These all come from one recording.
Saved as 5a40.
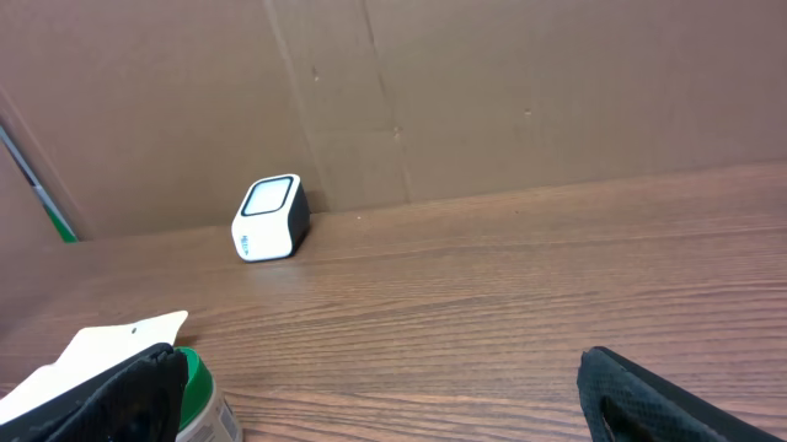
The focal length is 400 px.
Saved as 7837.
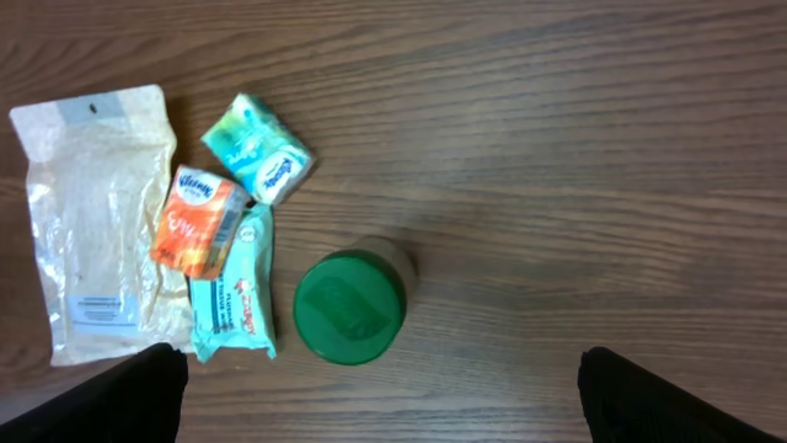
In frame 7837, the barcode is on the left.
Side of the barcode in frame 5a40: left.
